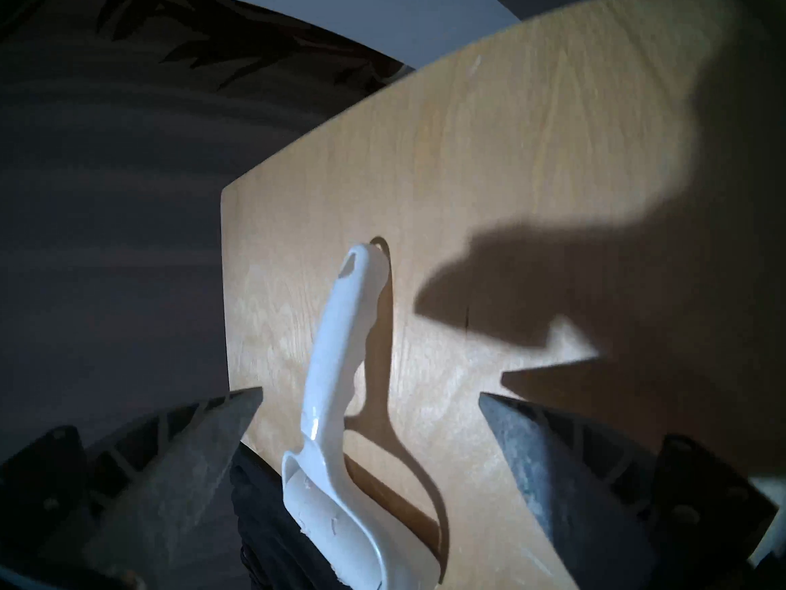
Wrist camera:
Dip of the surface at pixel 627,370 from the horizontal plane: 0 deg
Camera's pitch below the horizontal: 42 deg
